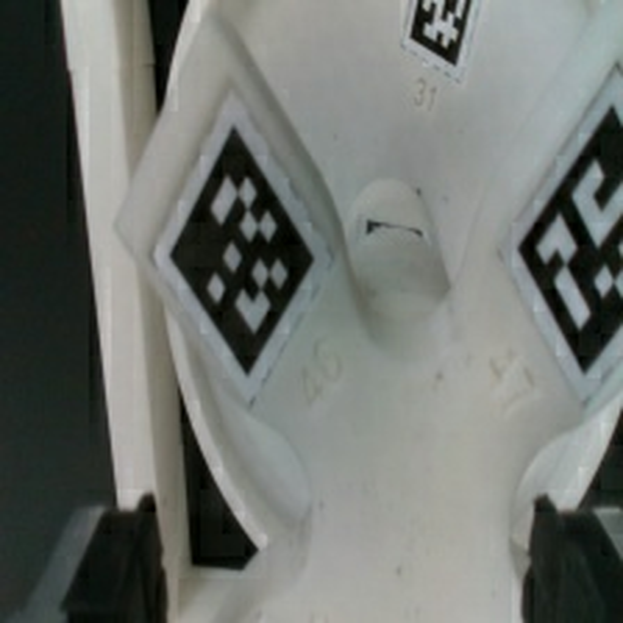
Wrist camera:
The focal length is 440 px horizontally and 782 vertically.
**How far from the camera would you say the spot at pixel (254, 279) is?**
Around 8.9 centimeters

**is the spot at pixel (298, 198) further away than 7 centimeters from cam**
Yes

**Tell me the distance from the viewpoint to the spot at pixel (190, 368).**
Around 21.0 centimeters

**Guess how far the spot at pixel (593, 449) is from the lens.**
Around 19.9 centimeters

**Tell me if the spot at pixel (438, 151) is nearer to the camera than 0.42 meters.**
Yes

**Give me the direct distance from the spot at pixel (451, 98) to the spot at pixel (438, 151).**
Around 1.3 centimeters

